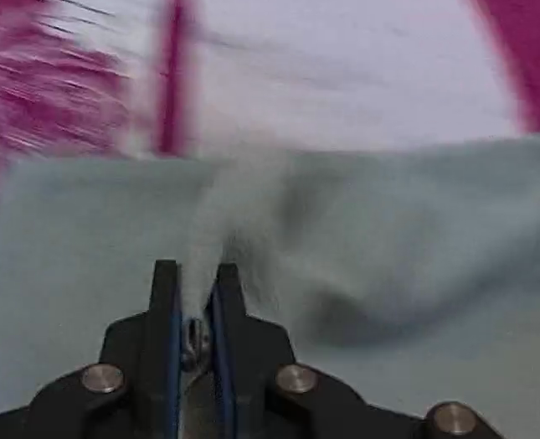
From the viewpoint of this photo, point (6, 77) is 7.3 inches away.
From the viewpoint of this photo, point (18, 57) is 7.4 inches away.
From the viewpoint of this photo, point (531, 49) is 12.7 inches away.
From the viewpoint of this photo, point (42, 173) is 6.9 inches away.
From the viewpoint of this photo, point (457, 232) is 8.6 inches away.
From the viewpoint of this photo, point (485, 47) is 11.8 inches away.
